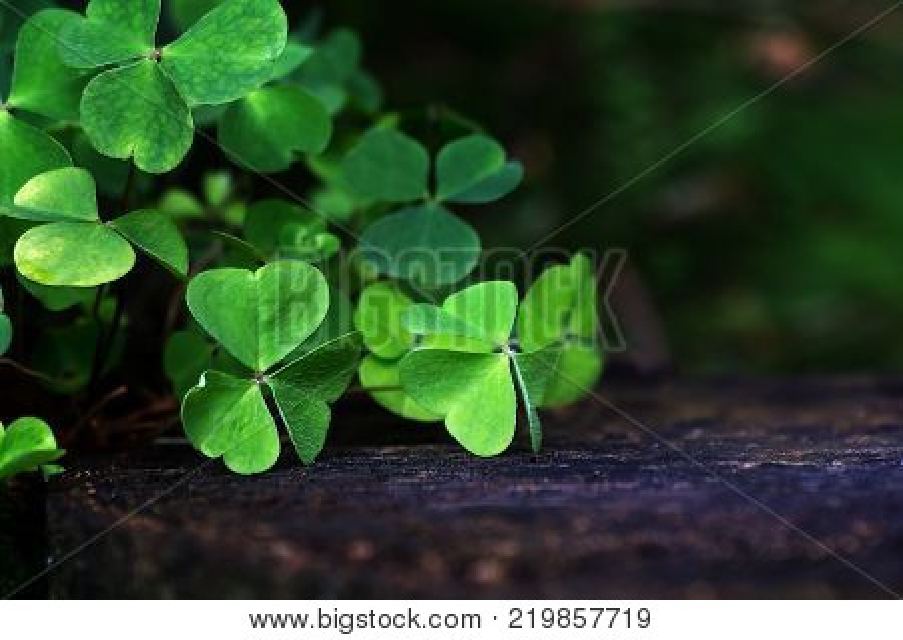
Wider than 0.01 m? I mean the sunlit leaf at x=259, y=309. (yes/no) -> yes
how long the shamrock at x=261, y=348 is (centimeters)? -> 3.4 cm
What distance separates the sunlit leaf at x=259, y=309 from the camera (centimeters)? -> 26.5 cm
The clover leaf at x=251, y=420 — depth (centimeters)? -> 25.9 cm
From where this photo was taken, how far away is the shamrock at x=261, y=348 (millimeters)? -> 265 mm
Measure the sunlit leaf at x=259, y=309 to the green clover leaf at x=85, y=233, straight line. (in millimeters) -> 30 mm
